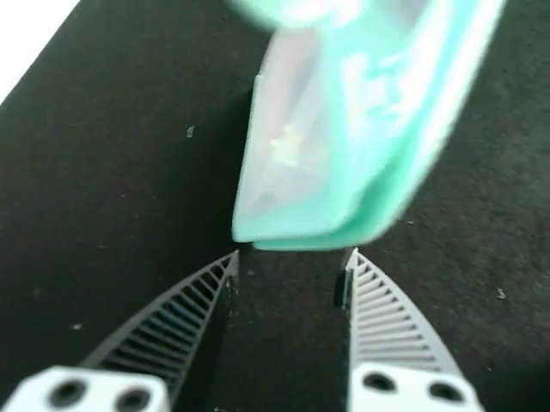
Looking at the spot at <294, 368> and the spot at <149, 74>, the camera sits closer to the spot at <294, 368>.
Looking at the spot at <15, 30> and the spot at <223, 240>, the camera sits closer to the spot at <223, 240>.
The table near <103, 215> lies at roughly 29.4 centimetres from the camera.
